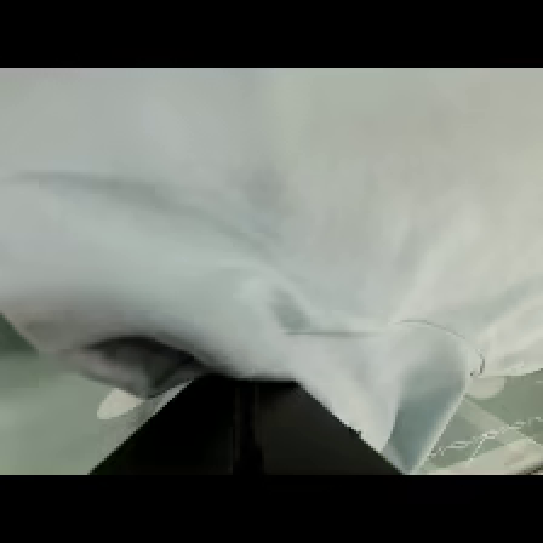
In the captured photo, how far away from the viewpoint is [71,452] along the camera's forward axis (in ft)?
0.55

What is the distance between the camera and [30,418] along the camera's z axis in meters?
0.15

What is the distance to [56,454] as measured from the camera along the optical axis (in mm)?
165

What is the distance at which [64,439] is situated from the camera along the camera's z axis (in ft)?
0.54

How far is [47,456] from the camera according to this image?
0.536 feet

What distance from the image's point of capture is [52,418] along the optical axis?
156 millimetres

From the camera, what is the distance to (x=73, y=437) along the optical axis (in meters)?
0.17
